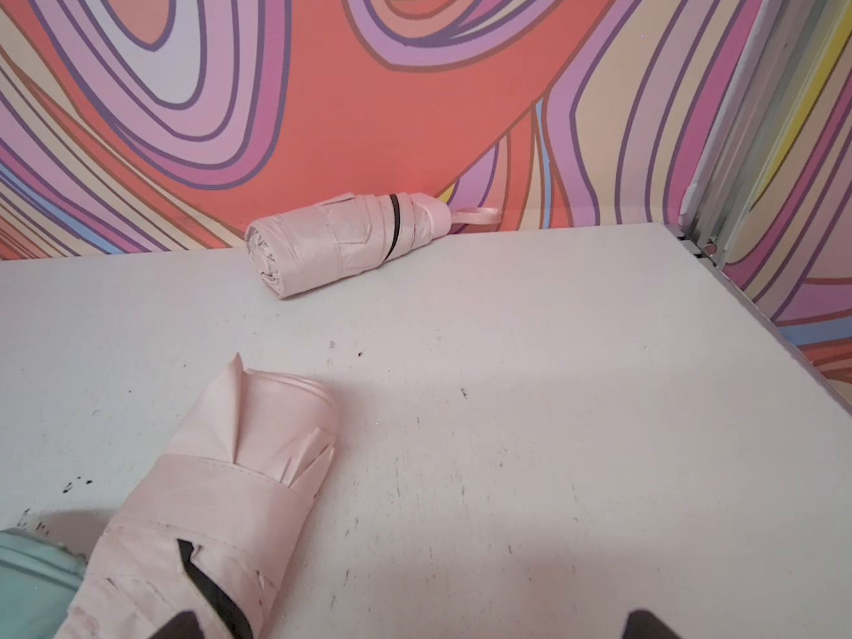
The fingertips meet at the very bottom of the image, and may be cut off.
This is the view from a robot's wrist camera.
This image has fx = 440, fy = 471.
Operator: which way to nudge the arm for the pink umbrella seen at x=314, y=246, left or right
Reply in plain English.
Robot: To grasp the pink umbrella seen at x=314, y=246, the jaws have to slide left.
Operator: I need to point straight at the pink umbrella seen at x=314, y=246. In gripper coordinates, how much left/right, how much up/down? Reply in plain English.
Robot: In the tool frame, pointing the fingers straight at the pink umbrella seen at x=314, y=246 calls for a shift of 2.9 in to the left and 1.2 in up.
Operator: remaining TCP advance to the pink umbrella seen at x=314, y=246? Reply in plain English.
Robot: Along the gripper's pointing direction, the pink umbrella seen at x=314, y=246 lies ahead of the fingertips by 9.9 in.
